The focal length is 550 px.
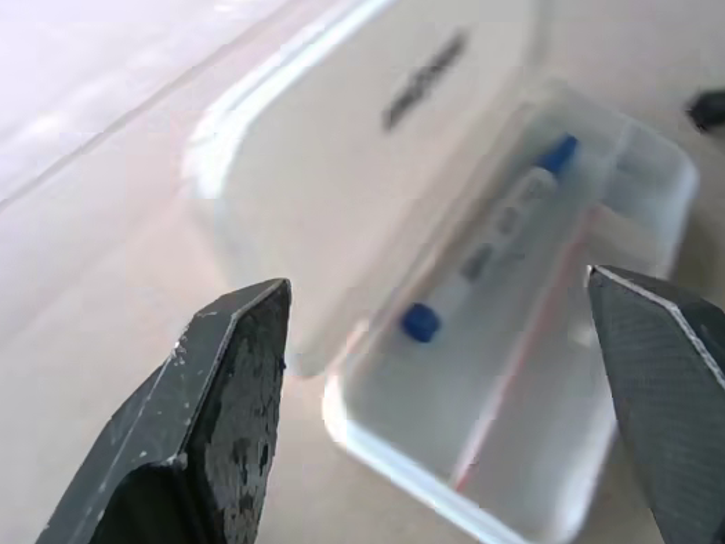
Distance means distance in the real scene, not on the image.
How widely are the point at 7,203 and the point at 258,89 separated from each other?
0.13 metres

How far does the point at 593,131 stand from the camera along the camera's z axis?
25.7 centimetres

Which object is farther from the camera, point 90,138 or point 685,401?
point 90,138

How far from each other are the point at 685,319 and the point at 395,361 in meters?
0.12

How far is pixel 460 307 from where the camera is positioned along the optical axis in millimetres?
197

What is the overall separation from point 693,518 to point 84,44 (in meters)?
0.26

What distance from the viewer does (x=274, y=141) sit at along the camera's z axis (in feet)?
0.38

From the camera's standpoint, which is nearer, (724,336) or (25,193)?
(724,336)

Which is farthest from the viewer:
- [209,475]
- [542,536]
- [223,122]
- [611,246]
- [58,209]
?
[611,246]

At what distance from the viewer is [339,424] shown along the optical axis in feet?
0.55

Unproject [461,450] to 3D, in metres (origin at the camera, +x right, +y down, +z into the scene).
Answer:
(0.032, 0.057, 0.171)

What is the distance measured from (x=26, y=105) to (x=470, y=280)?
18.2cm

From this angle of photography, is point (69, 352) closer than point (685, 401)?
No

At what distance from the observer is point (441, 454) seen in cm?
17.0

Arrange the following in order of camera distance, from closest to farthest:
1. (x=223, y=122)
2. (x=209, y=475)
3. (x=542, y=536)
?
(x=209, y=475)
(x=223, y=122)
(x=542, y=536)

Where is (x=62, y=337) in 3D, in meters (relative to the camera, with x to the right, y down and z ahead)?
(-0.092, 0.020, 0.171)

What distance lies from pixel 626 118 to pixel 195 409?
270mm

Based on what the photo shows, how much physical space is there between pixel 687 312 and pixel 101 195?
189mm

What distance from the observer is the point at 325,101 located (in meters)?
0.13

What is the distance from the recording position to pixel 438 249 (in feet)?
0.68

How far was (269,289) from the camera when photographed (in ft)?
0.32

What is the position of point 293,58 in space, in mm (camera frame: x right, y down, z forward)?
(-15, -47, 120)

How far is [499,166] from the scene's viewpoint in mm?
231
